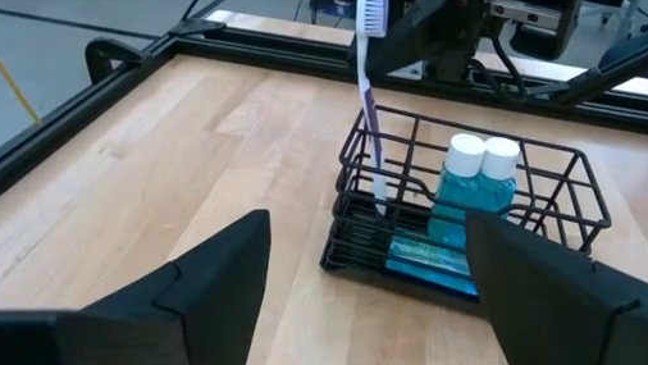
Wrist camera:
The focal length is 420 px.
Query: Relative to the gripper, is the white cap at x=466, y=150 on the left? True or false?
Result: false
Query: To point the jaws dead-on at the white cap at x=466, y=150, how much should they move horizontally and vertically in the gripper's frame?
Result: right 7.8 cm; down 3.5 cm
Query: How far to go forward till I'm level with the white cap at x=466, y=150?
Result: 15.1 cm
